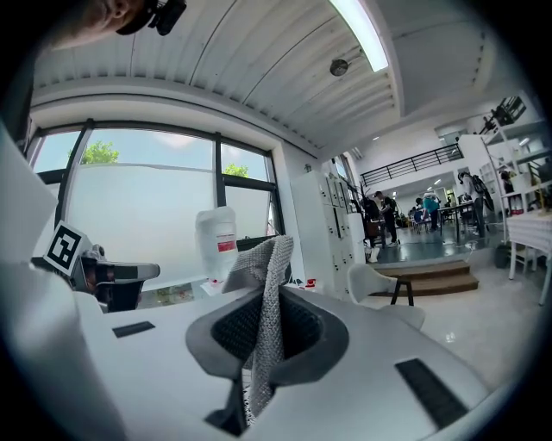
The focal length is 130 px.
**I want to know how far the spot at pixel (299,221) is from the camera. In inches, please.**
68.0 in.

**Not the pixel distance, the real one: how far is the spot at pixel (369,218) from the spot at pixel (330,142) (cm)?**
182.6 cm.

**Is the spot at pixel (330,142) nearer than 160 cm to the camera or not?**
No.

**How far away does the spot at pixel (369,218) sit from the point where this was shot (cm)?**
241.9 cm.

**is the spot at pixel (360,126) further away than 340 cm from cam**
No.

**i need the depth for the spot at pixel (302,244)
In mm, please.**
1701 mm.

